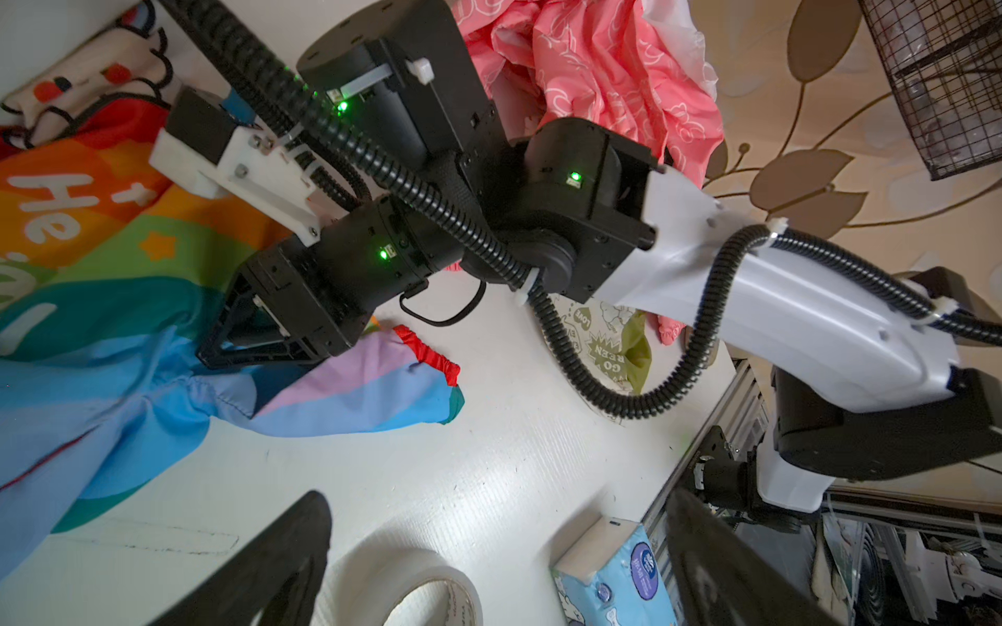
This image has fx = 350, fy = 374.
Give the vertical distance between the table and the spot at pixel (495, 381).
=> 0 mm.
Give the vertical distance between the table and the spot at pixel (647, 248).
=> 233 mm.
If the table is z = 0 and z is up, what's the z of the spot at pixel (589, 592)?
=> 49 mm.
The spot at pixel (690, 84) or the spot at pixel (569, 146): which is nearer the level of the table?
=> The spot at pixel (690, 84).
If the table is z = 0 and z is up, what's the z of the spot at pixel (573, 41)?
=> 103 mm.
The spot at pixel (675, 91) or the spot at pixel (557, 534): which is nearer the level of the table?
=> The spot at pixel (557, 534).
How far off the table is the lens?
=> 321 mm.
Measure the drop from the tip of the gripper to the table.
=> 234 mm.
